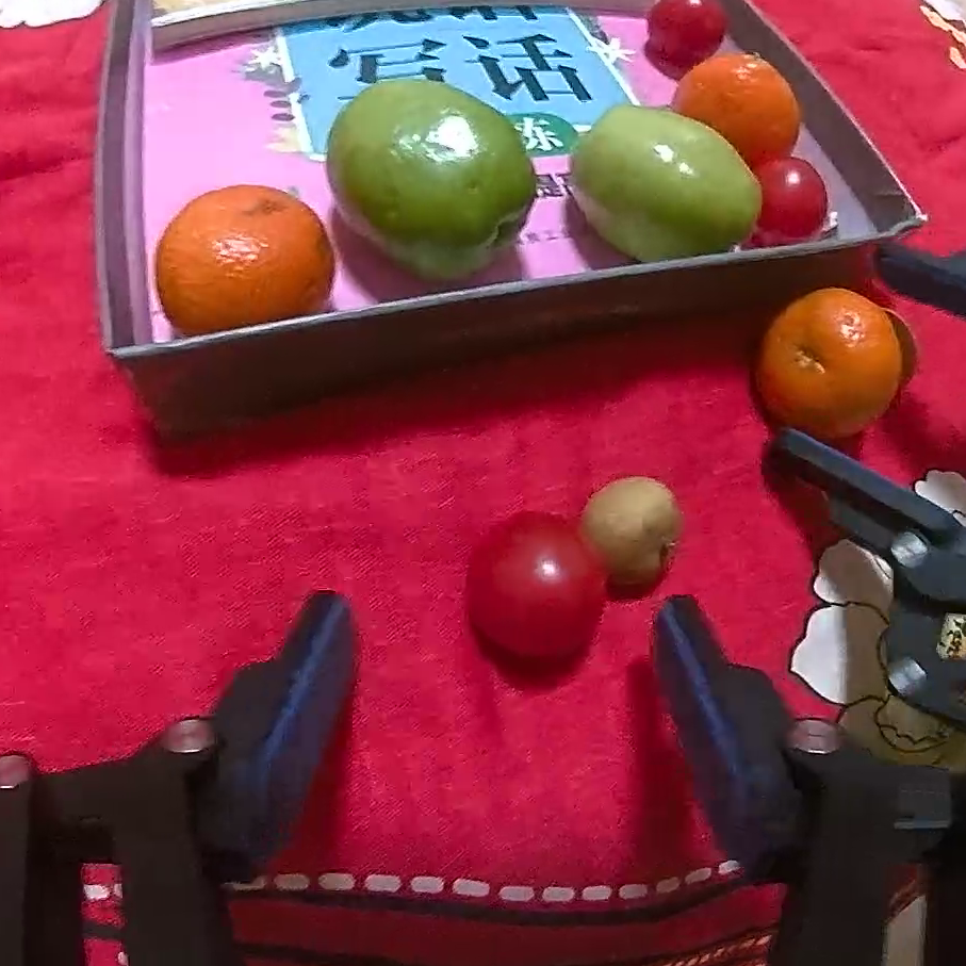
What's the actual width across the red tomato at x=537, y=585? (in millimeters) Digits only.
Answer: 27
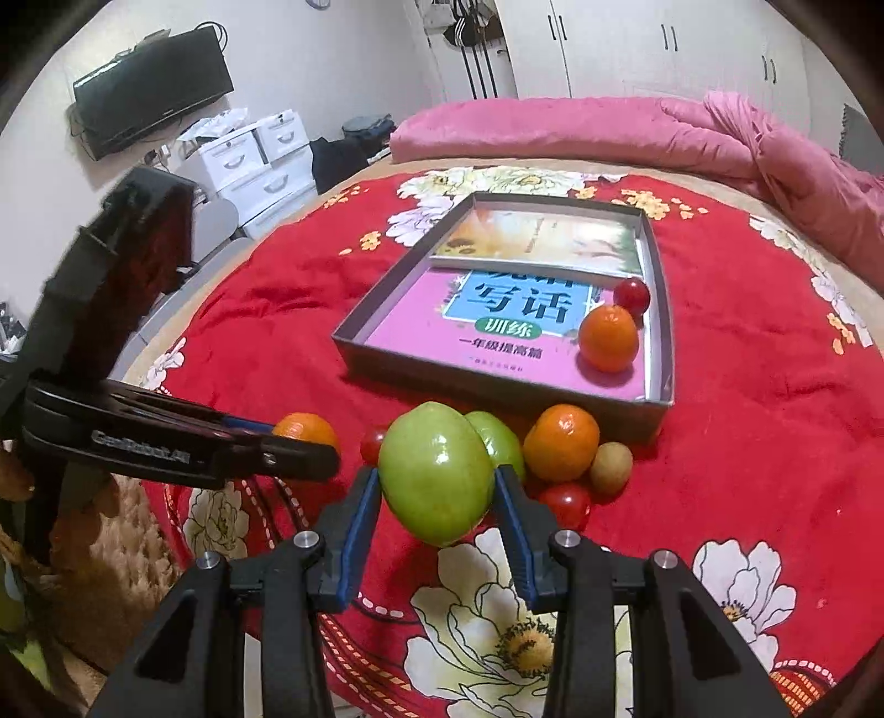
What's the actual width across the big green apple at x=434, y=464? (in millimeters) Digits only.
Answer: 38
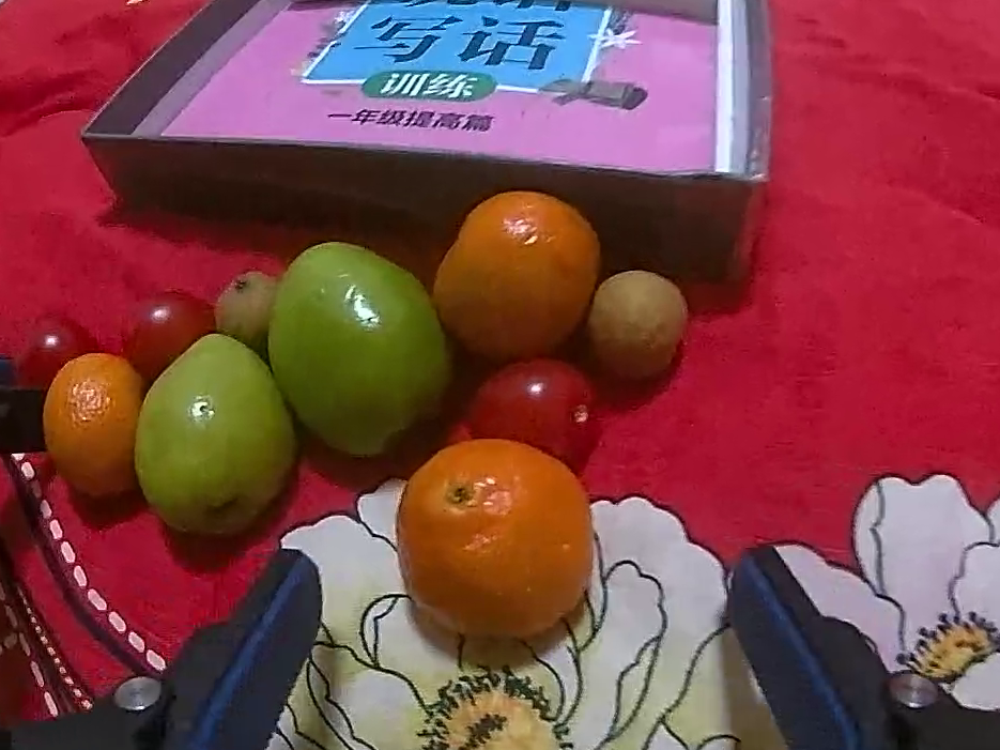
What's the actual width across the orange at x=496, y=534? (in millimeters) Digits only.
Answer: 38
